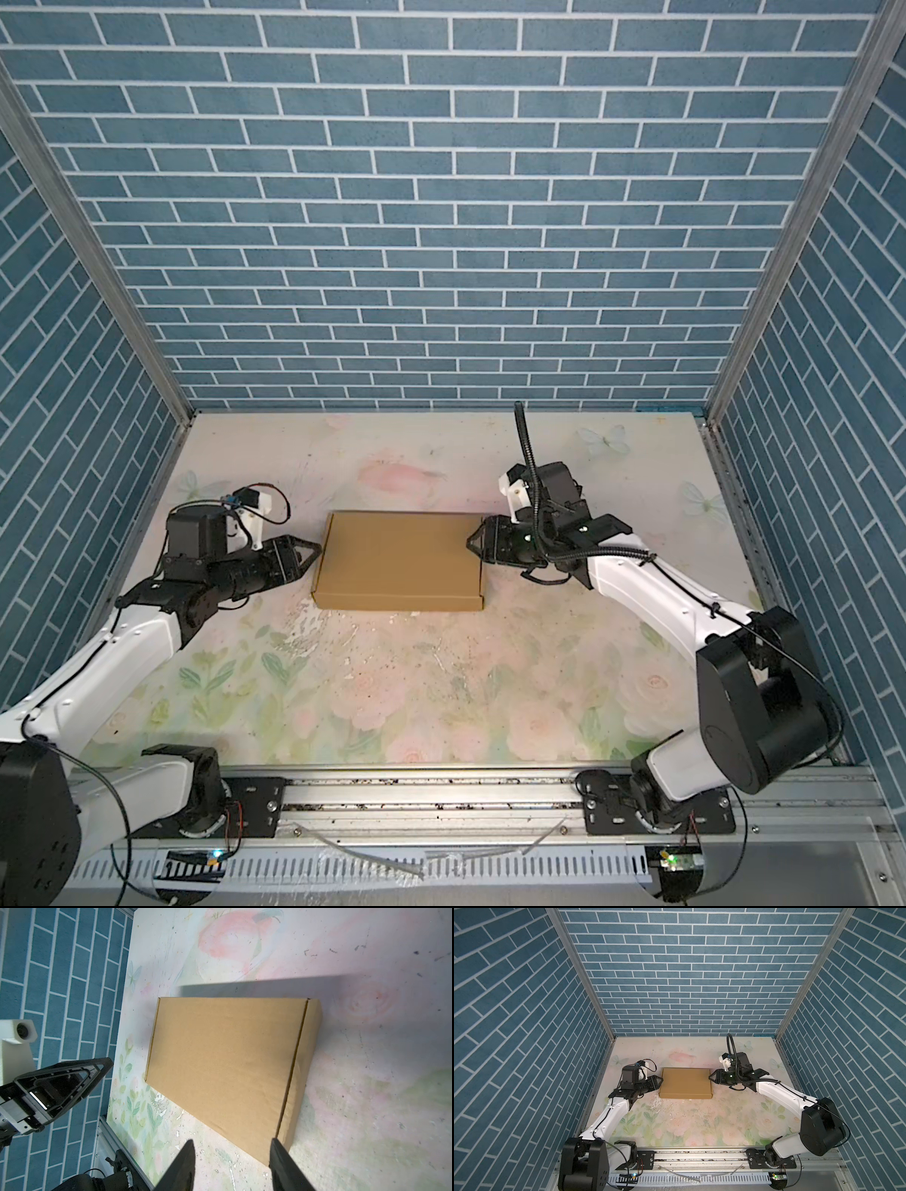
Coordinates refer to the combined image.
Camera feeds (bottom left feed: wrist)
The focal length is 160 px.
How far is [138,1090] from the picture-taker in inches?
17.74

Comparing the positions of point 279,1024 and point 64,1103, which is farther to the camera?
point 64,1103

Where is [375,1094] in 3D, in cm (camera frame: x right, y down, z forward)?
(14.4, 3.5, 15.7)

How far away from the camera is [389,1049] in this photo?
15.4 centimetres

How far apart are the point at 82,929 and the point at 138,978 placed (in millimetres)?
238

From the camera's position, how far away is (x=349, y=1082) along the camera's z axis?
0.17 metres

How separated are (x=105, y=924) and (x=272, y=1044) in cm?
73.6

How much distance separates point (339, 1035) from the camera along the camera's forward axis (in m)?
0.18

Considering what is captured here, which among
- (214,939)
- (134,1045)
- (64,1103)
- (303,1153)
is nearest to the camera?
(303,1153)

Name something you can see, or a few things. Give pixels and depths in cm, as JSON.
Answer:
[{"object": "box", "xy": [225, 1065], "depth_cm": 20.3}]

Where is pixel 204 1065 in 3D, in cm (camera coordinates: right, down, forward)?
(-3.5, 1.3, 22.4)

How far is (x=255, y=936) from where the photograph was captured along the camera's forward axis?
0.25 m

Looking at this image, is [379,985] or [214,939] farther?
[214,939]

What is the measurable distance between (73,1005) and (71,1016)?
35mm

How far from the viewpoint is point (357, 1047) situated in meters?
0.17

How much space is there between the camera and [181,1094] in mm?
250

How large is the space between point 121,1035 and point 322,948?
0.61m

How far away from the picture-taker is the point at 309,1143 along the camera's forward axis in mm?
189
